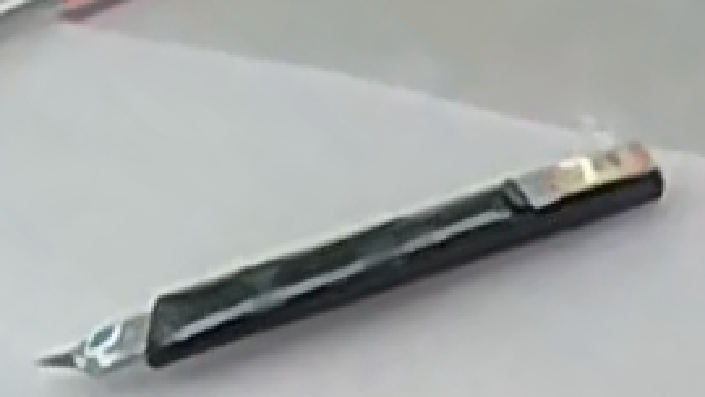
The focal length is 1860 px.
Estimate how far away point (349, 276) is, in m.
0.400
